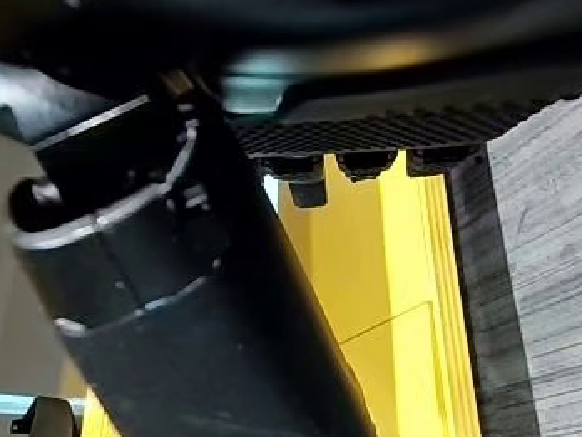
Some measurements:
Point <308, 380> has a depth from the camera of 61 mm.
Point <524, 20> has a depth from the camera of 53 mm.
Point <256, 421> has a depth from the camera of 59 mm.
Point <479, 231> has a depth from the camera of 839 mm.
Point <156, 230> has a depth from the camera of 52 mm.
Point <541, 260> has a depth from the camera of 722 mm.
